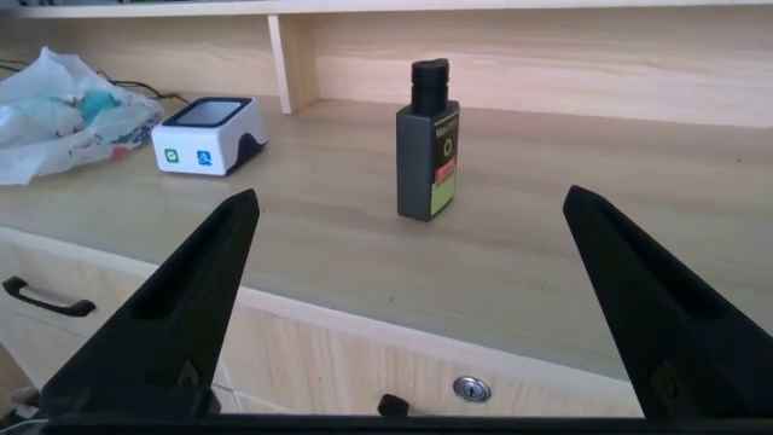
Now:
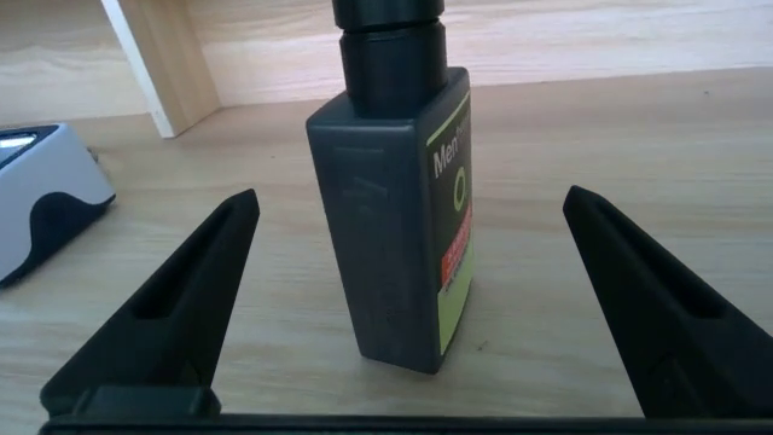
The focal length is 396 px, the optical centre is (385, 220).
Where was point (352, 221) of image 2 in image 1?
[406, 149]
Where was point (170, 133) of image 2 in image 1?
[289, 111]
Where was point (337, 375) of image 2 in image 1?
[387, 219]
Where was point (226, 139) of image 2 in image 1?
[326, 120]
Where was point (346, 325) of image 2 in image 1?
[393, 206]
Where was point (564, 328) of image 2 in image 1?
[487, 217]
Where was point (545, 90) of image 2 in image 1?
[539, 118]
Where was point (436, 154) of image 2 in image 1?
[437, 129]
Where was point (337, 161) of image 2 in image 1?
[405, 127]
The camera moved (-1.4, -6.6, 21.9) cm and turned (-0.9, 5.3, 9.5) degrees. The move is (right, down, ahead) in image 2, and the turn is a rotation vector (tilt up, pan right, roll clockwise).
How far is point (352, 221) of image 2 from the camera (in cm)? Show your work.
Same point in image 1: (406, 149)
Lens distortion: small
With the camera's turn undone = (406, 149) rotated by (0.9, -5.3, -9.5) degrees = (357, 143)
Disparity in y = 143 − 221 = -78 px
Pixels from centre = 143 − 220 = -77 px
Depth = (focal length × move down − pixels from centre × move ahead) / disparity = (396 × (-6.6) − (-77) × 21.9) / (-78) = (-2613.6 − (-1686.3)) / (-78) = -927.3 / (-78) = 11.9 cm
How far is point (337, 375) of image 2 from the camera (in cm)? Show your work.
Same point in image 1: (387, 219)
Lens distortion: small
With the camera's turn undone = (387, 219) rotated by (0.9, -5.3, -9.5) degrees = (350, 216)
Disparity in y = 216 − 375 = -159 px
Pixels from centre = 216 − 220 = -4 px
Depth = (focal length × move down − pixels from centre × move ahead) / disparity = (396 × (-6.6) − (-4) × 21.9) / (-159) = (-2613.6 − (-87.6)) / (-159) = -2526 / (-159) = 15.9 cm
